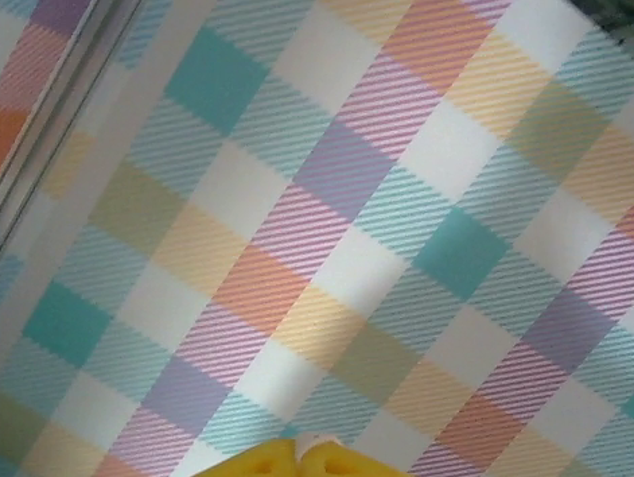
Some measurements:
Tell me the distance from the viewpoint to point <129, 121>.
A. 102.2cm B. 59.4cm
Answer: B.
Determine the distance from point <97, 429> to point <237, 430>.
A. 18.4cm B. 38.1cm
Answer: A.
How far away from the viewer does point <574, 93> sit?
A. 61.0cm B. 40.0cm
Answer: A.
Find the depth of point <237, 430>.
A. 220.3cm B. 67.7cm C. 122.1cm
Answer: B.
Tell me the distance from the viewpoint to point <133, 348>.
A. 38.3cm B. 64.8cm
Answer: B.
